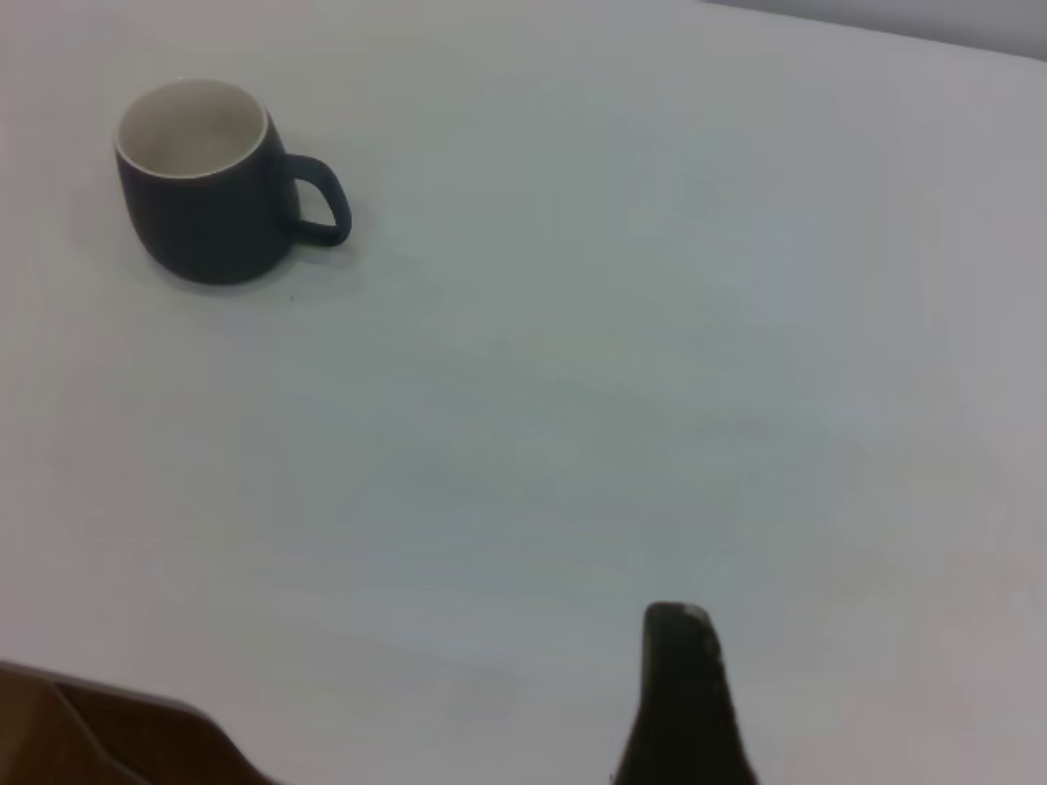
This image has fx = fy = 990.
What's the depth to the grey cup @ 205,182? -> 517 mm
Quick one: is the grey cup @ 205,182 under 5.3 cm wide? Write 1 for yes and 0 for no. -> 0
